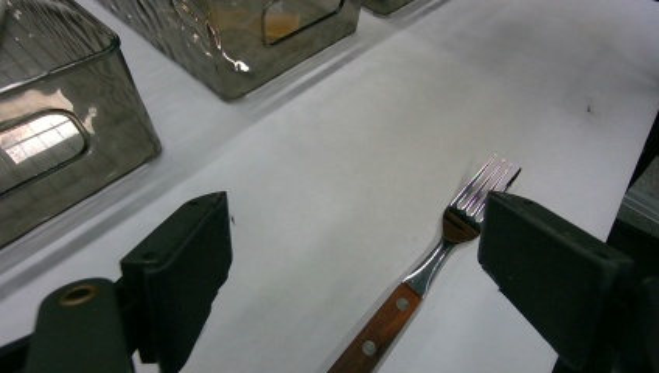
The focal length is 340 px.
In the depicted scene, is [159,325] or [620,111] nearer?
[159,325]

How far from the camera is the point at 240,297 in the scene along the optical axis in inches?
6.59

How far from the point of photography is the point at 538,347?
169 mm

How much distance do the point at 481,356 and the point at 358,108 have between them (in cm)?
17.6

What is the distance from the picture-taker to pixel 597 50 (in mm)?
336

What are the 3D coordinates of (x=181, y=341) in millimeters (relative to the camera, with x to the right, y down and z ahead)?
(-31, 32, 70)

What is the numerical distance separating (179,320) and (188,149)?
16.6 centimetres

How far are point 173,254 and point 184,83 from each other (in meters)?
0.218

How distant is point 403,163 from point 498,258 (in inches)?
5.54

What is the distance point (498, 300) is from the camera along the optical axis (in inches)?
7.09

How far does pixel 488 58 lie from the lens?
1.009 ft

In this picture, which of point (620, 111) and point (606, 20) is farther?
point (606, 20)

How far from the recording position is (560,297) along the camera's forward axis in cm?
7.1

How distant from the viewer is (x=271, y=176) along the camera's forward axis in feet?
0.691

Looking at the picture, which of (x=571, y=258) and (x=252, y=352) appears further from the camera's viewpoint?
(x=252, y=352)

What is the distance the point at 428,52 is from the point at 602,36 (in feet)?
0.685

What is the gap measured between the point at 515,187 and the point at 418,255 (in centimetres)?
9.0

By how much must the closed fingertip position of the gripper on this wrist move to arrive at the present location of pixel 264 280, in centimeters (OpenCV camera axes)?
(-4.3, 4.1, 6.0)

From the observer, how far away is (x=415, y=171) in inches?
8.82

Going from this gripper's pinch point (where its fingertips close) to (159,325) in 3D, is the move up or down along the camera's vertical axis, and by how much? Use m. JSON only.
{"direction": "down", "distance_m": 0.020}

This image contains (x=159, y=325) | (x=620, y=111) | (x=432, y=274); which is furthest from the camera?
(x=620, y=111)

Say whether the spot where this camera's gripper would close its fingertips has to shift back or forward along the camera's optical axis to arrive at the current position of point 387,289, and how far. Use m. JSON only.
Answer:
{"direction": "forward", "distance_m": 0.064}

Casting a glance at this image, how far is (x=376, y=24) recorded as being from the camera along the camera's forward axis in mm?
321

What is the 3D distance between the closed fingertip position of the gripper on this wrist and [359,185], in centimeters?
10.0

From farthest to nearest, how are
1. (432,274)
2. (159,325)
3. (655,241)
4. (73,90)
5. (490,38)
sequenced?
(655,241) > (490,38) > (432,274) > (73,90) > (159,325)

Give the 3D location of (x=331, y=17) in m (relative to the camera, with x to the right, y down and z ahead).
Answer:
(0.002, -0.135, 0.267)

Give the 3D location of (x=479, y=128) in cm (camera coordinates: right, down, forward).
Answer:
(11.3, -4.5, 25.4)
